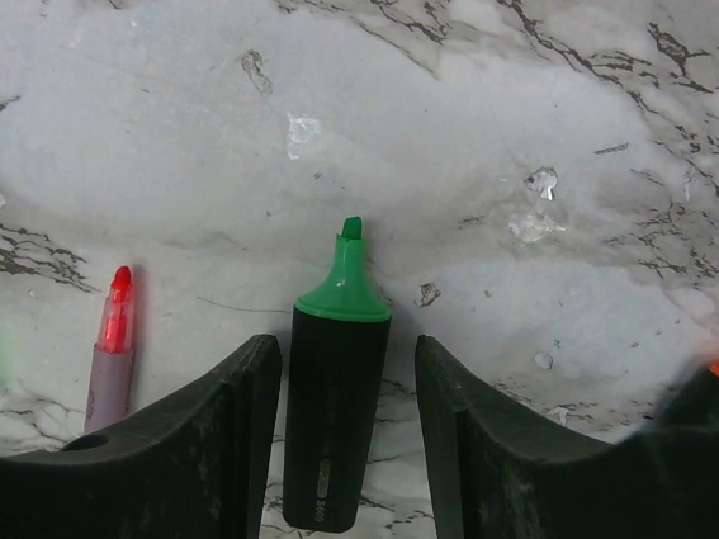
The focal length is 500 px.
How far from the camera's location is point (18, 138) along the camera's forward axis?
0.145 m

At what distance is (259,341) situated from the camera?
136mm

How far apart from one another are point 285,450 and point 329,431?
0.020 meters

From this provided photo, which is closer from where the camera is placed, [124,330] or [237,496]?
[237,496]

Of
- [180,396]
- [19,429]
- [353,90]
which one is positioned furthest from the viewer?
[19,429]

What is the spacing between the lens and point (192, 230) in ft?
0.486

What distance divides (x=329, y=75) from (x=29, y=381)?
0.447ft

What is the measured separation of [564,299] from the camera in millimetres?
147

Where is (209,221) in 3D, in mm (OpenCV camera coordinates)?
(-44, -14, 147)

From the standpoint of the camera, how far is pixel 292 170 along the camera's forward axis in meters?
0.143

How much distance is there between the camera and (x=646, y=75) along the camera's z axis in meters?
0.133

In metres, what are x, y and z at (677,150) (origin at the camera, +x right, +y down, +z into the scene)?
(0.088, -0.033, 0.137)

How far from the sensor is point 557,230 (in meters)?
0.143

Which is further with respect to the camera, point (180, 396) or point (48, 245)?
point (48, 245)

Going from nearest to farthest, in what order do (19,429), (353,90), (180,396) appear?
1. (180,396)
2. (353,90)
3. (19,429)

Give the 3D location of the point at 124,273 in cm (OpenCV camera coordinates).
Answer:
(-6.9, 0.1, 14.6)

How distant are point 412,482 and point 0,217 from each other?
0.503 ft

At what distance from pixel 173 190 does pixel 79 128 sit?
0.032 meters

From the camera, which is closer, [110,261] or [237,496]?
[237,496]

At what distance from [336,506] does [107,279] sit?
99 millimetres

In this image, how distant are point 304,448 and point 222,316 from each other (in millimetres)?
47

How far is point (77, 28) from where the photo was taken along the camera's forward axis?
0.138 meters

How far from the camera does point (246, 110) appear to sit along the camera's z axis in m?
0.140
